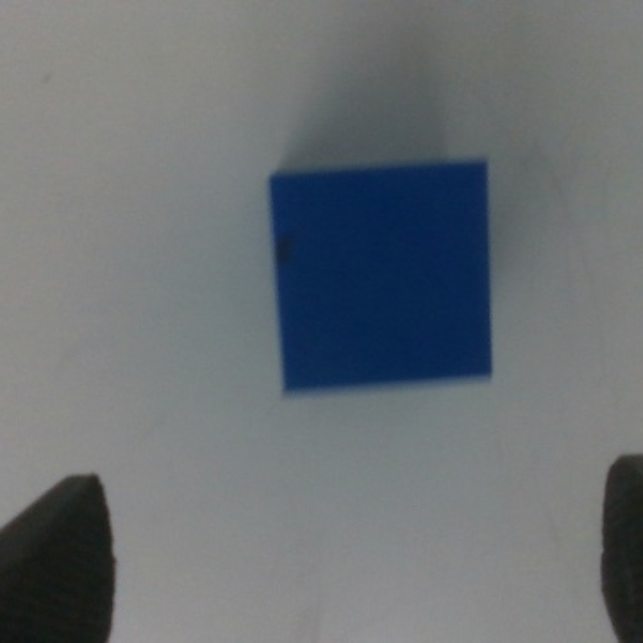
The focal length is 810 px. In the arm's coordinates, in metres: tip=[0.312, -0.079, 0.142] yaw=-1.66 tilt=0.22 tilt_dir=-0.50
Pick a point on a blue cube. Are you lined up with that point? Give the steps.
Blue cube: pixel (381, 225)
Going straight down, the gripper lands at: (317, 364)
Gap right in the picture ~ 0.012 m
Gap up in the picture ~ 0.042 m
Picture right, in the arm's axes = (cos(yaw), sin(yaw)) = (cos(-1.66), sin(-1.66)) = (-0.089, -0.996)
Picture up, in the arm's axes = (-sin(yaw), cos(yaw)) = (0.996, -0.089)
Move = gap right * picture right + gap up * picture up = 0.012 * (-0.089, -0.996) + 0.042 * (0.996, -0.089) = (0.041, -0.016) m
Goal = tip + move = (0.312, -0.079) + (0.041, -0.016) = (0.353, -0.095) m
Distance to move = sqrt(0.041**2 + (-0.016)**2) = 0.044 m
Lined up (within 0.02 m)? 0.044 >= 0.02, so no
